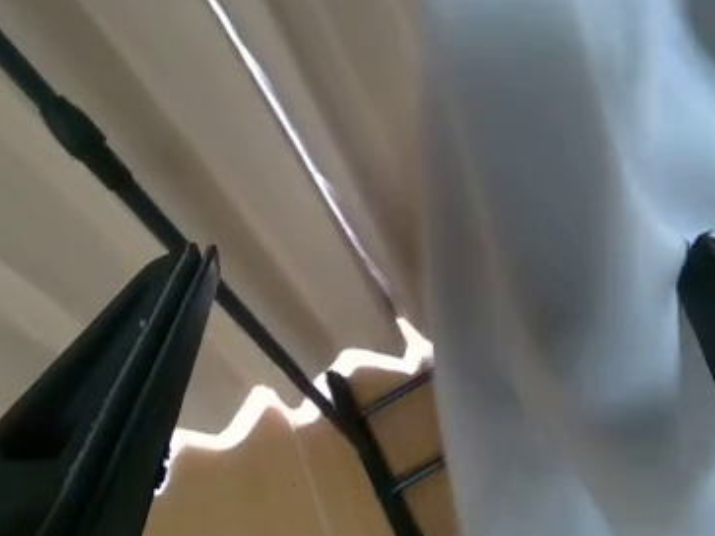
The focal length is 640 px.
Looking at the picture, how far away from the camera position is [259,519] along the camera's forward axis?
1271 millimetres

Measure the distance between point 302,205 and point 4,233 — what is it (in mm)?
398

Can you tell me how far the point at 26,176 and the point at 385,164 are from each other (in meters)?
0.480

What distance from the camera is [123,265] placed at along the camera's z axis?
0.981 metres

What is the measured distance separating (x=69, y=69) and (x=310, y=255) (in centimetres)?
45.7

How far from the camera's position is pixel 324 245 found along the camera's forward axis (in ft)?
3.478

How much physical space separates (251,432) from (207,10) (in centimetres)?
92.0

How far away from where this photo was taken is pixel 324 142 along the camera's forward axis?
0.887 metres

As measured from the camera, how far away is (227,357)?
1252 mm

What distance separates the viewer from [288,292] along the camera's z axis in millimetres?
1166

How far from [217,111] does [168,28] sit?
0.123m

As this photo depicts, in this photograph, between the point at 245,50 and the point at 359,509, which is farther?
the point at 359,509

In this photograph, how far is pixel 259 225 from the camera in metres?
1.026

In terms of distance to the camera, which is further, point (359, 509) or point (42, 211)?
point (359, 509)

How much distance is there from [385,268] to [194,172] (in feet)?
1.209

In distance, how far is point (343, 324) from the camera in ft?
4.133

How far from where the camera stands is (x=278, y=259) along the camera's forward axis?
43.02 inches

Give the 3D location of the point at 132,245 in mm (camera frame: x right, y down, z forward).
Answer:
(-331, -33, 965)

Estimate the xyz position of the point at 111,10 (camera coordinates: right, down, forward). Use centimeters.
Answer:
(-27.3, -28.5, 73.4)

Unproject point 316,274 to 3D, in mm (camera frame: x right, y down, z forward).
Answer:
(-74, 12, 1127)
